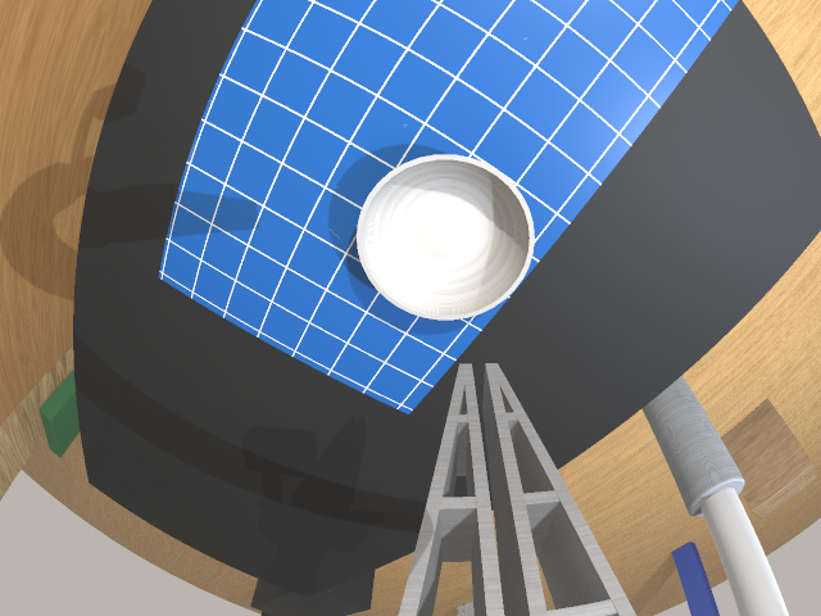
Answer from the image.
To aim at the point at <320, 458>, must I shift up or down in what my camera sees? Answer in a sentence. The answer is down.
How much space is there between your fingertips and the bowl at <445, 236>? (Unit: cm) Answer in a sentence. I'd put it at 14.5 cm.
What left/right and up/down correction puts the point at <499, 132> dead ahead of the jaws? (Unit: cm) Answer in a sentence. Go 2.5 cm to the right and 5.9 cm up.
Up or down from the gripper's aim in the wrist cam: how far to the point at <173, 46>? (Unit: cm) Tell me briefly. 13.8 cm up relative to the gripper axis.
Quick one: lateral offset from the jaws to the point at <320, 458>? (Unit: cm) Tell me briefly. Roughly 13.3 cm to the left.
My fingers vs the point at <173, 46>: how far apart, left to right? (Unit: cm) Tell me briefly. About 18.5 cm to the left, I think.
